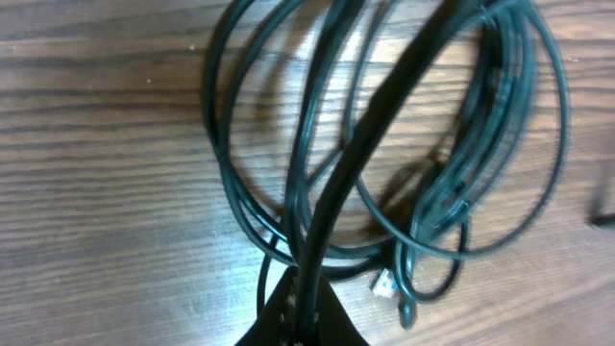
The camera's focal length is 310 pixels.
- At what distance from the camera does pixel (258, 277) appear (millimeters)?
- 151 millimeters.
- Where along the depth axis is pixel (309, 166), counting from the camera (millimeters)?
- That's 135 millimeters.
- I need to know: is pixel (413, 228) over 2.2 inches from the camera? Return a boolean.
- true
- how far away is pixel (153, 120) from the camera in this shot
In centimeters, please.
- I'd say 11.4 centimeters.
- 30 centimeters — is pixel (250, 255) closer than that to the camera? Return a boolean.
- true
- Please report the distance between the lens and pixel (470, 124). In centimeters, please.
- 13.9 centimeters.
